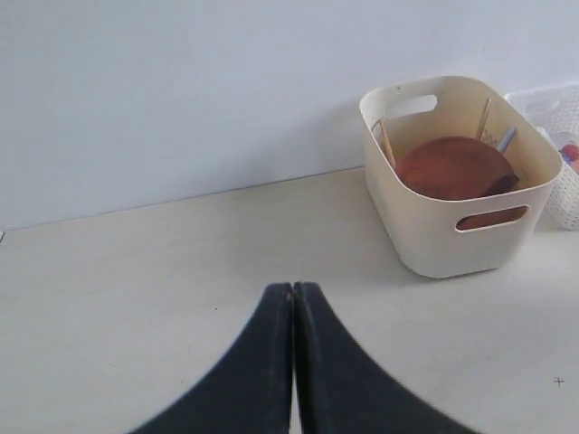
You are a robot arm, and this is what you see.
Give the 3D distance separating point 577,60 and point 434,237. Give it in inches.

Measured point to point, point 577,60 and point 434,237 are 15.7 inches apart.

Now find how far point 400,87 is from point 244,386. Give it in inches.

The Euclidean distance from point 244,386 to point 400,87 measures 24.2 inches.

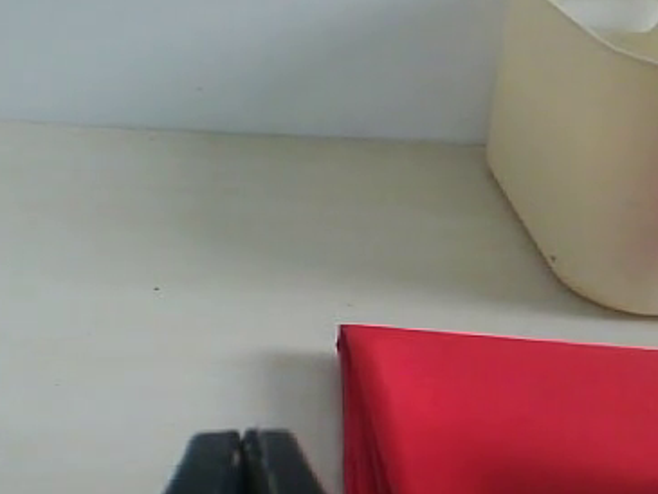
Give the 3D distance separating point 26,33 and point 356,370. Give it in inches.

Measured point to point, point 26,33 and point 356,370 are 15.1 inches apart.

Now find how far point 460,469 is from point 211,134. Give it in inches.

The Euclidean distance from point 211,134 to point 460,469 measures 15.6 inches.

